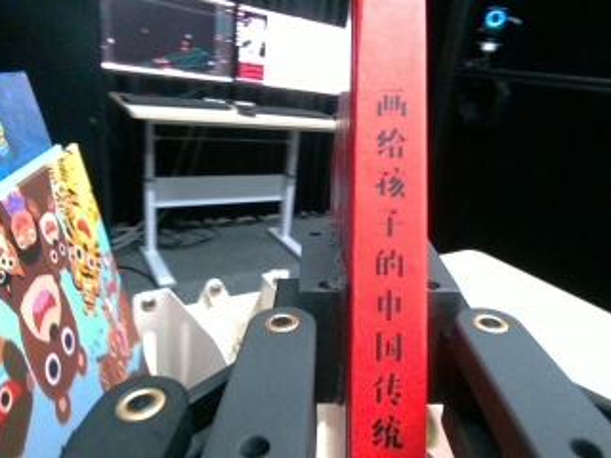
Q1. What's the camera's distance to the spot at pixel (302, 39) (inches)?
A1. Approximately 83.7 in.

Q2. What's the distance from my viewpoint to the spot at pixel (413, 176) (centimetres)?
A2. 6.4 cm from the camera.

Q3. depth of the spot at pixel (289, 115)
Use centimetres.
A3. I'd estimate 194.9 cm.

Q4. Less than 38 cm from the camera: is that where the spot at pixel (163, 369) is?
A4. yes

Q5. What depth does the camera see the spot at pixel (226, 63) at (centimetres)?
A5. I'd estimate 196.6 cm.

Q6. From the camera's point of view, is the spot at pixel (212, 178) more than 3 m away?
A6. no

